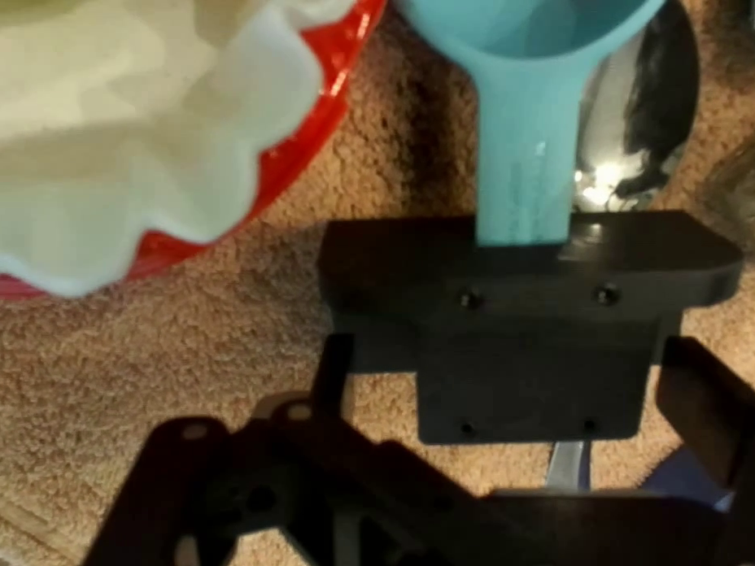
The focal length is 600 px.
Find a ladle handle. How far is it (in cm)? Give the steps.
Pixel: (528, 102)
Edge pixels: (532, 75), (535, 244)
Apparent size = sqrt((535 - 532)**2 + (244 - 75)**2) = 169 px
True size ~ 3.8 cm
Distance from the camera = focal length * true size / apparent size = 600 * 3.8 / 169 = 13.5 cm
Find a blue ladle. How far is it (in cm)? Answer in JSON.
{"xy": [528, 45], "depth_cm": 13.2}
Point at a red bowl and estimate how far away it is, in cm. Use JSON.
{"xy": [336, 41], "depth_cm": 9.5}
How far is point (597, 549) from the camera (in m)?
0.085
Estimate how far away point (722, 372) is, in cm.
13.4
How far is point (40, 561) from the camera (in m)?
0.194
